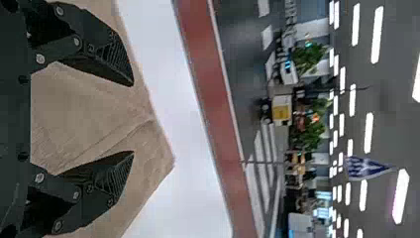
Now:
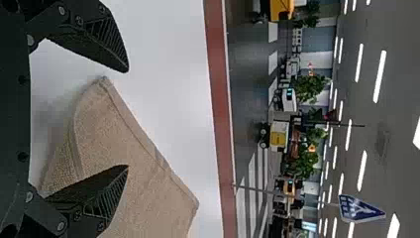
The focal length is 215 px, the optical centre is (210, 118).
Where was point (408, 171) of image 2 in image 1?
[412, 125]
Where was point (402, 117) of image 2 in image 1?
[402, 73]
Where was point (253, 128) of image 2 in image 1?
[254, 105]
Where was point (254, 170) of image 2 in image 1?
[260, 146]
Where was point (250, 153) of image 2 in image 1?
[254, 130]
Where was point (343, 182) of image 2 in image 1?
[352, 148]
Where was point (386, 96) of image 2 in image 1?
[384, 55]
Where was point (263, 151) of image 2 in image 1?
[268, 127]
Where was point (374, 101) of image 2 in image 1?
[372, 62]
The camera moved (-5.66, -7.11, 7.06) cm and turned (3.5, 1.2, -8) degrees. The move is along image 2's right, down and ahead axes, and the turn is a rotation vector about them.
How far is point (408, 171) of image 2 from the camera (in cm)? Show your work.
Match in image 1: (412, 125)
Lens distortion: small
Corrected for the turn = (412, 125) rotated by (-3.5, -1.2, 8) degrees = (401, 165)
Parallax in x = 401 − 408 = -7 px, too small to triangulate
Depth by eye ≈ 357.1 cm
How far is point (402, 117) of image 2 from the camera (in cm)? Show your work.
Match in image 1: (402, 73)
Lens distortion: small
Corrected for the turn = (402, 73) rotated by (-3.5, -1.2, 8) degrees = (396, 113)
Parallax in x = 396 − 402 = -6 px, too small to triangulate
Depth by eye ≈ 391.7 cm
